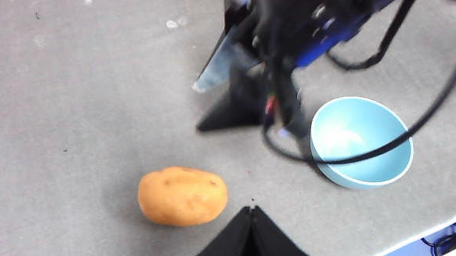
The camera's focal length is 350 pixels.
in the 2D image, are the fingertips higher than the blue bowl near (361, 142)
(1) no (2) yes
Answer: (1)
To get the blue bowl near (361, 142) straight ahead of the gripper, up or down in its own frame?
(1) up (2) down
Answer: (2)
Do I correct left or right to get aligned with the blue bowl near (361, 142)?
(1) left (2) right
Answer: (2)
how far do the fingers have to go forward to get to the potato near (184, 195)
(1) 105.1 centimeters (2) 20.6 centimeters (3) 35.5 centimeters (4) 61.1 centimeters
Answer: (2)
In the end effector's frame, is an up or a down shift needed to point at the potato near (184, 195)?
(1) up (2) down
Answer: (2)
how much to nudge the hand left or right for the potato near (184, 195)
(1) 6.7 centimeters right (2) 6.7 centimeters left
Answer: (2)
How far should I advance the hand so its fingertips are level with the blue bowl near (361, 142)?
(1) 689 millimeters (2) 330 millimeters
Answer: (2)
